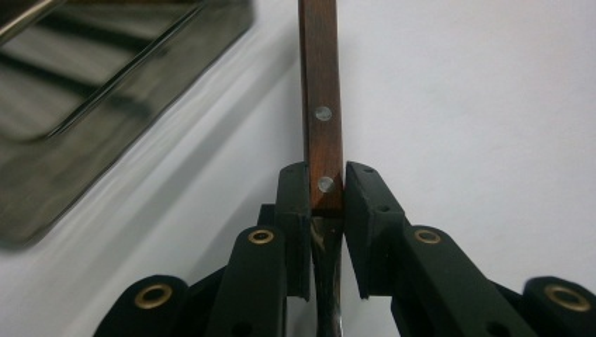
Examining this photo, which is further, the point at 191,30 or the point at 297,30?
the point at 297,30

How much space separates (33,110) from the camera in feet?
0.436

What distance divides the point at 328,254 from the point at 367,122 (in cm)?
7.1

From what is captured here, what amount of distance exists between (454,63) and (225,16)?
0.117 m

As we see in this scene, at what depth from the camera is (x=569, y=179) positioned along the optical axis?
13.4 cm

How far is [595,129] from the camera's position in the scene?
14.5 centimetres

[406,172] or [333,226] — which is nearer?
[333,226]

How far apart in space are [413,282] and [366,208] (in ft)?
0.070

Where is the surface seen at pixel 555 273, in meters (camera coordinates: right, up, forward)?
(0.100, -0.041, 0.118)

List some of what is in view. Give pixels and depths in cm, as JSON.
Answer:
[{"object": "handle", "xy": [324, 141], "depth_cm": 9.9}]

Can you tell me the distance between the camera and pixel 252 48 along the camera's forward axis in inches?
6.13

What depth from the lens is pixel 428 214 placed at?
12.5cm

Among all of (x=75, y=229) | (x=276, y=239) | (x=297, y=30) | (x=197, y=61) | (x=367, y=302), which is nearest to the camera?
(x=276, y=239)

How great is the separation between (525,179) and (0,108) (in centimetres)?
23.2

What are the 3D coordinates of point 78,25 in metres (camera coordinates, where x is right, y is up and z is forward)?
(-0.110, 0.072, 0.151)

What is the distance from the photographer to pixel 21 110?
0.435ft

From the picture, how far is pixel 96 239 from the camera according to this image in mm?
116

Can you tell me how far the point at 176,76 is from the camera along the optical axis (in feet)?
0.429
